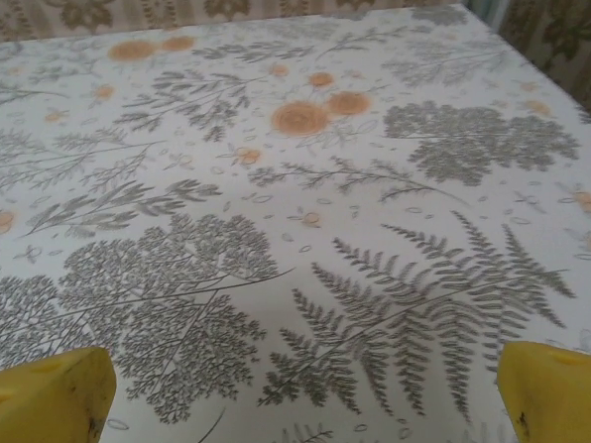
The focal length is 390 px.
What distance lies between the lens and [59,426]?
0.08 metres

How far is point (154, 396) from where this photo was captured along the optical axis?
15.9 centimetres

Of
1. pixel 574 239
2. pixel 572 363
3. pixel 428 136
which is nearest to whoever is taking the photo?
pixel 572 363

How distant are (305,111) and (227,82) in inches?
2.91

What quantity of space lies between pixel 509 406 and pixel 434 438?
7.0cm

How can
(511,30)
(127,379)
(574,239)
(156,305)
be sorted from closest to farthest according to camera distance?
(127,379) < (156,305) < (574,239) < (511,30)

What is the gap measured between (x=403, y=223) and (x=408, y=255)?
2.2cm

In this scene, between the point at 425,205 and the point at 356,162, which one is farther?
the point at 356,162

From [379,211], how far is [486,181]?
0.07 metres

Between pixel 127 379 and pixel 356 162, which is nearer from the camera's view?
pixel 127 379

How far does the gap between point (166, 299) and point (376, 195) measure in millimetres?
130

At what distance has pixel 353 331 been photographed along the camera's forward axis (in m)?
0.18

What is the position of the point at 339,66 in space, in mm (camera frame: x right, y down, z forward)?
(38, -132, 326)

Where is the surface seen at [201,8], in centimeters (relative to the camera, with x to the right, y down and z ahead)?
(-9.8, -22.4, 40.3)

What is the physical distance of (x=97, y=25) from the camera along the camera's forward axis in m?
0.39

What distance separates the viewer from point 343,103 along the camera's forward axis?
0.29m

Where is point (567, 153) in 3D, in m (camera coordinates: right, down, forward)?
(0.183, -0.046, 0.254)

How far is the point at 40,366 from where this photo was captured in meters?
0.08

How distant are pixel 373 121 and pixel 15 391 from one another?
25.4 cm

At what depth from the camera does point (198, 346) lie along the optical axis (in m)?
0.17

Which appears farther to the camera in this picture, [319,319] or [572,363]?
[319,319]

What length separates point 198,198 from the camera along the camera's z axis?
23.0 cm

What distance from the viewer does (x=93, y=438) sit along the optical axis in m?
0.09
